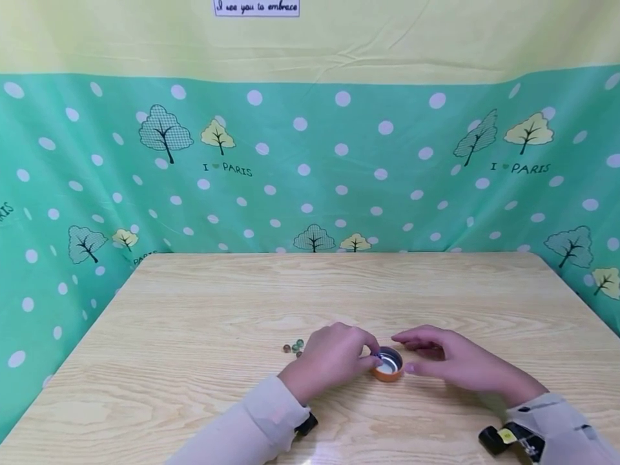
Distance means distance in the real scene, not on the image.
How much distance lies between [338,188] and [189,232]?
1.321 ft

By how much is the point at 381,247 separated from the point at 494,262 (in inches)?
10.49

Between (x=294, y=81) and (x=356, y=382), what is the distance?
56.7 centimetres

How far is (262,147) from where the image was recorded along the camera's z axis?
0.596 m

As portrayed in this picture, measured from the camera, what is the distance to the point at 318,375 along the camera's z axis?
0.391 m

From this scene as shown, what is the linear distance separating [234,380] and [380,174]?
1.641ft

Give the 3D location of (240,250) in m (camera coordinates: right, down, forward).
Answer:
(-0.184, 0.052, 0.789)

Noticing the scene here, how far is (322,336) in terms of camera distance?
449 millimetres

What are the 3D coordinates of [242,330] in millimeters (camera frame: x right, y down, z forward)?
(-132, 213, 583)

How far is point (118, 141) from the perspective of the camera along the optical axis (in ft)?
1.982

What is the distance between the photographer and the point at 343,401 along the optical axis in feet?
1.558

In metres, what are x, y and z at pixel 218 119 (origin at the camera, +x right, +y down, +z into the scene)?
(-0.174, -0.240, 0.567)

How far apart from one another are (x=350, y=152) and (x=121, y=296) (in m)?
0.614

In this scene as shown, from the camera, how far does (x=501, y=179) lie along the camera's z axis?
641 mm

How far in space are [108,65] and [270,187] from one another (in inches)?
14.58

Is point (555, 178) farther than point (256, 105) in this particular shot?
Yes

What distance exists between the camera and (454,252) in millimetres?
771

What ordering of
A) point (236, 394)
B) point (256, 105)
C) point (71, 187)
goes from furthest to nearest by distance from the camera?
point (71, 187)
point (256, 105)
point (236, 394)

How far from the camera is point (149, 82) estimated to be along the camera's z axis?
53.3 cm

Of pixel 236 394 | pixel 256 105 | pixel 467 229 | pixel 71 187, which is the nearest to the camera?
pixel 236 394

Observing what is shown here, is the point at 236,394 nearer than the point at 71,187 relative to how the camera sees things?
Yes

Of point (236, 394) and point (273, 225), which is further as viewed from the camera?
point (273, 225)

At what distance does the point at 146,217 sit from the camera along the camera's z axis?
0.737 metres
